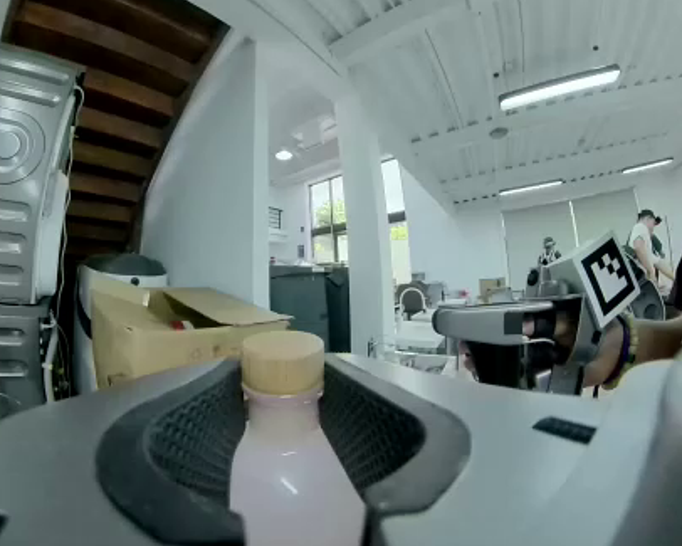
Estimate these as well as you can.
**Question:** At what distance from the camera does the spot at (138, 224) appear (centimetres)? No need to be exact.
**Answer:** 186 cm

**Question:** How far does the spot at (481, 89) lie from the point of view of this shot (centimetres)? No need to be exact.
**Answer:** 210 cm

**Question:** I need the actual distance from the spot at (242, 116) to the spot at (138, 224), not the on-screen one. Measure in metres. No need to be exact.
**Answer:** 1.63 m

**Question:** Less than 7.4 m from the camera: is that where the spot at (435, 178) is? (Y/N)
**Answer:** Y

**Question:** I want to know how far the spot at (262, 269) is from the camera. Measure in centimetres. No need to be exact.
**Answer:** 112 cm

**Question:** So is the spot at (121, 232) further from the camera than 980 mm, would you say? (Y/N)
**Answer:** Y

